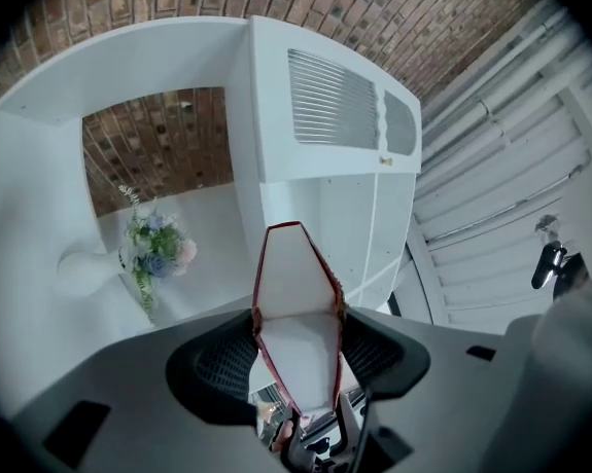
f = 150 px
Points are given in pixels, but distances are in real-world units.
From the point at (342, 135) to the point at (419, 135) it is 0.444 m.
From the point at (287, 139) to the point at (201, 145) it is 0.642 m.
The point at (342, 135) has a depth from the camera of 0.279 m.
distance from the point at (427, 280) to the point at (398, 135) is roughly 1.568 m
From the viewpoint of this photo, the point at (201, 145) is 0.608 m away.
